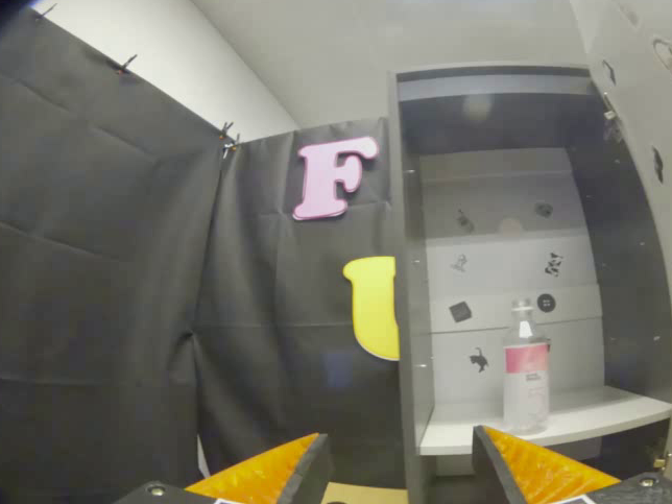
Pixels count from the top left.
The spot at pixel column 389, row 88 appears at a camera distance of 51.2 centimetres.
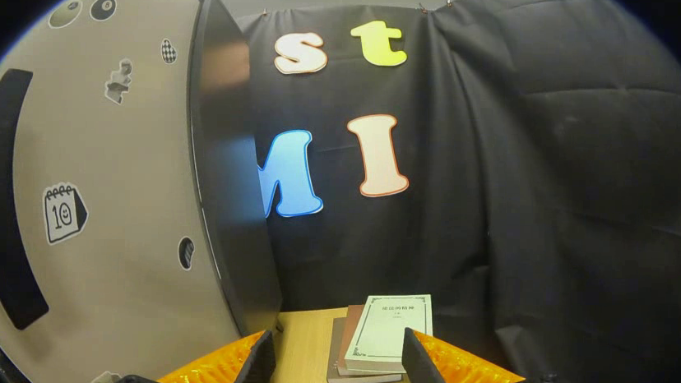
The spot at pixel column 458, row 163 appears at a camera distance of 76.5 centimetres.
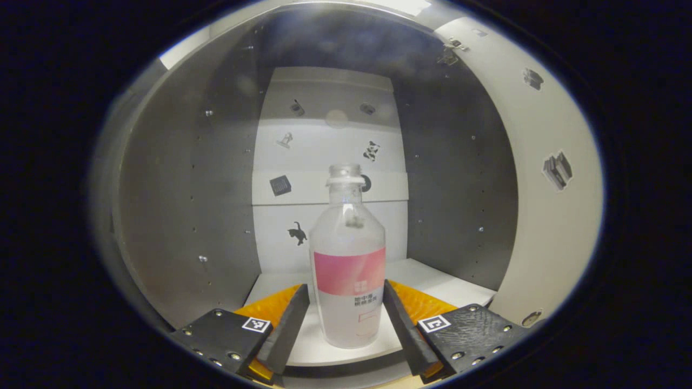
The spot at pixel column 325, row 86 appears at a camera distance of 39.3 centimetres.
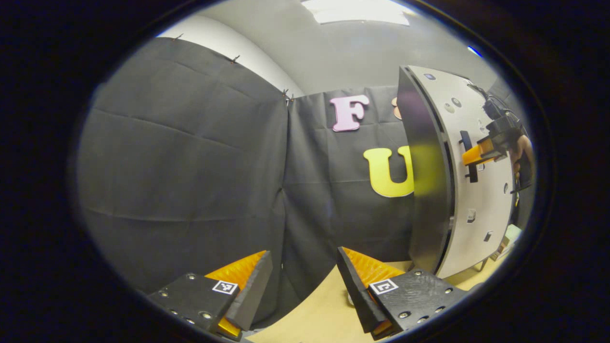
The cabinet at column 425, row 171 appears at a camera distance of 44.2 centimetres.
